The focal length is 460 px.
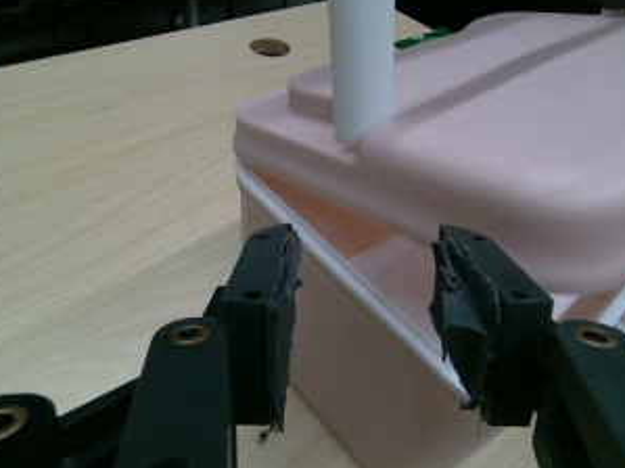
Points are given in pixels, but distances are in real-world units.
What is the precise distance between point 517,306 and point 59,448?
0.070 metres

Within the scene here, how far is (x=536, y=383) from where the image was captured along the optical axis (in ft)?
0.243

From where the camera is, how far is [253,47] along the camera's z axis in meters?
0.570

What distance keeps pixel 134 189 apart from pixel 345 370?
24.3 centimetres

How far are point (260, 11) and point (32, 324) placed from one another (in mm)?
2156

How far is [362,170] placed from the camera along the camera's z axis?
158 mm

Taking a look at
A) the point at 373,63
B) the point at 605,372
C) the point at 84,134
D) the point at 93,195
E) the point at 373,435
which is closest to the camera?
the point at 605,372

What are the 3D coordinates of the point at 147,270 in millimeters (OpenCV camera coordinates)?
(-113, 25, 313)

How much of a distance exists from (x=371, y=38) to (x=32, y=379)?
251 mm

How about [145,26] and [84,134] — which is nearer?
[84,134]

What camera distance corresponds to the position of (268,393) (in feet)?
0.253

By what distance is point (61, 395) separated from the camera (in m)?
0.251

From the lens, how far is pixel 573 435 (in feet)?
0.217

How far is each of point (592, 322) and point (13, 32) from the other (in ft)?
7.041

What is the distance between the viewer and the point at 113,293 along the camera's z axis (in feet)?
0.977

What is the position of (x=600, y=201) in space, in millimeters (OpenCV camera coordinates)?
(78, -9, 119)

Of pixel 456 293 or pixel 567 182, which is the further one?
pixel 567 182

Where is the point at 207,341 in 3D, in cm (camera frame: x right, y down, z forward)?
(-1.6, 1.6, 6.8)

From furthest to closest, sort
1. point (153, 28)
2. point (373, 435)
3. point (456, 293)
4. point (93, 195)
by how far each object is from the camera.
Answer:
point (153, 28) > point (93, 195) > point (373, 435) > point (456, 293)

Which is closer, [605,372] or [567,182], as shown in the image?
[605,372]

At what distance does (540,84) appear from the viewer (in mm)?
175

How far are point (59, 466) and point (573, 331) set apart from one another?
7.7cm

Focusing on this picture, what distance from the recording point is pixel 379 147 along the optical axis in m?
0.152
